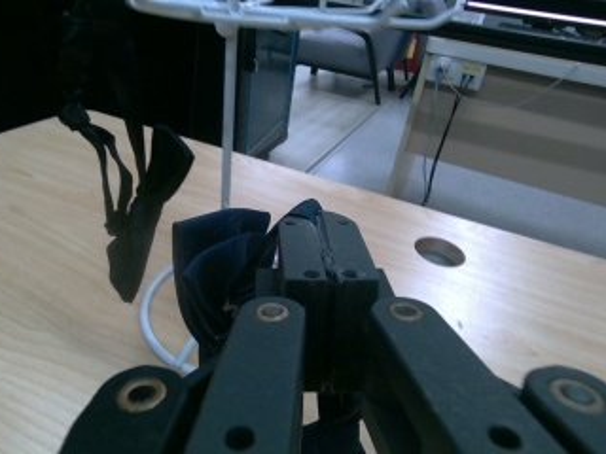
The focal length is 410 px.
- Check if the spot at 163,244 is closer to camera than the spot at 591,59.
- Yes.
- Please tell me whether the spot at 182,120 or the spot at 326,371 is farther from the camera.
- The spot at 182,120.
- Could you estimate how far the spot at 533,104 is from the camera?
- Approx. 51.4 inches.
- Check which of the spot at 563,118 and the spot at 506,34 is farther from the camera.
- The spot at 563,118.
- How far off is the spot at 326,371 from the spot at 591,59?
- Approx. 43.1 inches.
